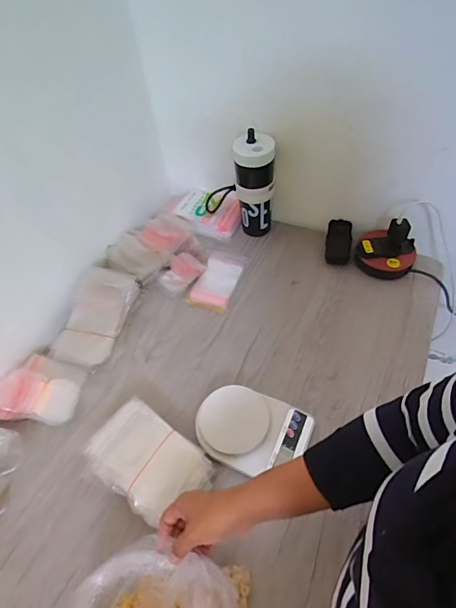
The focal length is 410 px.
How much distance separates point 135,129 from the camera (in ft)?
3.02

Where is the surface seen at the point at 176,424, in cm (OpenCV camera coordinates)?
(-9.1, 20.9, 72.0)

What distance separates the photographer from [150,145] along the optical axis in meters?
0.95

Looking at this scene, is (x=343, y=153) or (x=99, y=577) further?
(x=343, y=153)

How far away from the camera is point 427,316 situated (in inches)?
32.02

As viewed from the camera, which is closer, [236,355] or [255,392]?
[255,392]

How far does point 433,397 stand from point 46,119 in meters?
0.95

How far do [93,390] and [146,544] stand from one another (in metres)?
0.30

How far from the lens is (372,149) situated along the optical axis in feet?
2.35

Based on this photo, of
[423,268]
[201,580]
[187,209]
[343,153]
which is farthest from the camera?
[187,209]

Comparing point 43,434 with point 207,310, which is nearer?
point 43,434

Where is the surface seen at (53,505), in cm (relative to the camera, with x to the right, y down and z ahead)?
(-27.1, 31.2, 64.2)

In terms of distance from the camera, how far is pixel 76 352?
793mm

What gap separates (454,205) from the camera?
80.1cm

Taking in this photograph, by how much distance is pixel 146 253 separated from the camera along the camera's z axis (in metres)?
0.87

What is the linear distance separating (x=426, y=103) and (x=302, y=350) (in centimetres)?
45.7

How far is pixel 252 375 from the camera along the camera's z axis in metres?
0.76

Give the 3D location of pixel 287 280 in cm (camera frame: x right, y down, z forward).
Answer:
(12.9, -5.3, 88.5)

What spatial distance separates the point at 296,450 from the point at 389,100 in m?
0.55

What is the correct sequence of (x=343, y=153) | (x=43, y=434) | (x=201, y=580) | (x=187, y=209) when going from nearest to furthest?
(x=201, y=580)
(x=43, y=434)
(x=343, y=153)
(x=187, y=209)

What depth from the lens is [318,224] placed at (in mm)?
1007

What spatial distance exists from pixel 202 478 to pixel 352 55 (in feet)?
2.06

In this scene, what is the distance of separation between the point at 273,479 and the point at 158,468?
22.8cm
